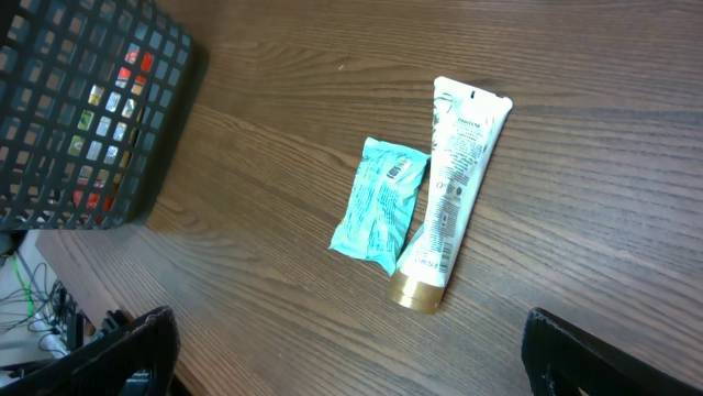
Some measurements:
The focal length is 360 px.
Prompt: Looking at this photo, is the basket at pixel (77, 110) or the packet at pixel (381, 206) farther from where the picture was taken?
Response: The basket lies farther out.

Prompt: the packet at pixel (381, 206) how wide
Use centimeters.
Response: Approximately 6.5cm.

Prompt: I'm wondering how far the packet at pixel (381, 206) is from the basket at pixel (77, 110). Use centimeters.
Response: Estimated: 41.0cm.

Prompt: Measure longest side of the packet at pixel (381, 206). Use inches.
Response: 4.8in end to end.

